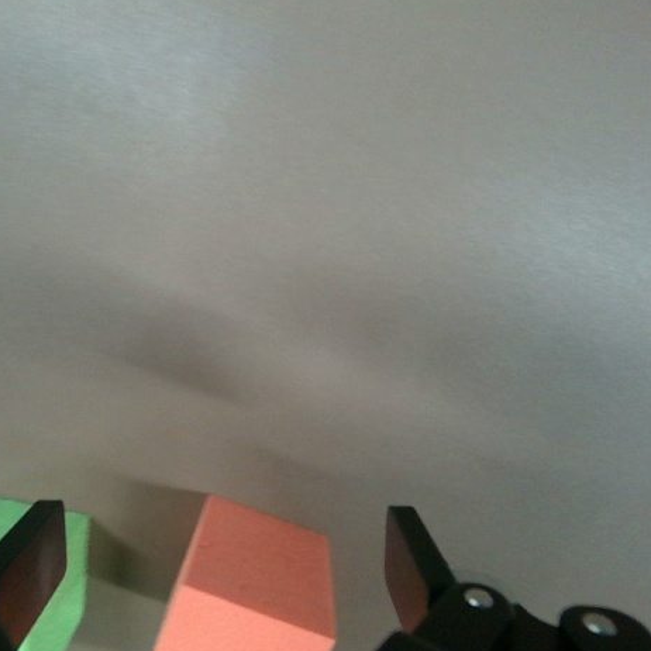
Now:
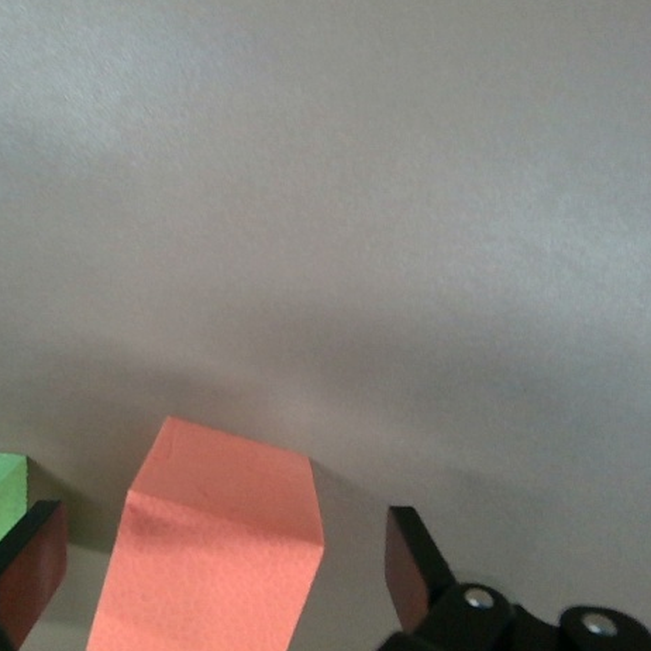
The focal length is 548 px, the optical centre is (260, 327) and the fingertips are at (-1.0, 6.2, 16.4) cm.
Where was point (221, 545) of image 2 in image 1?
[252, 633]
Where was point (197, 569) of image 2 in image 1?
[233, 648]
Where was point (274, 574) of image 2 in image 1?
out of view
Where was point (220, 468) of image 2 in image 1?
[253, 555]
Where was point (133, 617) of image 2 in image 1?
out of view
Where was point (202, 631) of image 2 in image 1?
out of view
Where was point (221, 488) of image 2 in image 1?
[254, 578]
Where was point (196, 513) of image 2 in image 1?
[233, 605]
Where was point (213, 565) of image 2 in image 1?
[246, 647]
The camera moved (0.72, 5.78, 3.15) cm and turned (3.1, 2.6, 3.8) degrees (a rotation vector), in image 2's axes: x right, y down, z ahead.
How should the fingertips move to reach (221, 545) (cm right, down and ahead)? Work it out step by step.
Match in image 1: (252, 633)
Lens distortion: small
Corrected for the turn = (252, 633) rotated by (-3.1, -2.6, -3.8) degrees = (248, 674)
Disparity in y = 674 - 545 = 129 px
Pixels from centre = 674 - 327 = 347 px
Depth = (focal length * move down - pixels from centre * move ahead) / disparity = (548 * 5.78 - 347 * 3.15) / 129 = (3167.44 - 1093.05) / 129 = 2074.39 / 129 = 16.1 cm
Right of the camera = (x - centre x) * depth / focal length = (221 - 260) * 16.1 / 548 = -1.1 cm
Down from the camera = (y - centre y) * depth / focal length = (545 - 327) * 16.1 / 548 = 6.4 cm
From the fingertips = (right, down, depth) - fingertips = (-1.1, 6.4, 16.1) - (-1.0, 6.2, 16.4) = (-0.1, 0.2, -0.3) cm
Between the fingers? yes
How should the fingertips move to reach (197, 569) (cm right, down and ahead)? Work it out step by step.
Match in image 1: (233, 648)
Lens distortion: small
Corrected for the turn = (233, 648) rotated by (-3.1, -2.6, -3.8) degrees = (230, 692)
Disparity in y = 692 - 569 = 123 px
Pixels from centre = 692 - 327 = 365 px
Depth = (focal length * move down - pixels from centre * move ahead) / disparity = (548 * 5.78 - 365 * 3.15) / 123 = (3167.44 - 1149.75) / 123 = 2017.69 / 123 = 16.4 cm
Right of the camera = (x - centre x) * depth / focal length = (197 - 260) * 16.4 / 548 = -1.9 cm
Down from the camera = (y - centre y) * depth / focal length = (569 - 327) * 16.4 / 548 = 7.2 cm
From the fingertips = (right, down, depth) - fingertips = (-1.9, 7.2, 16.4) - (-1.0, 6.2, 16.4) = (-0.9, 1.0, 0.0) cm
Between the fingers? maybe
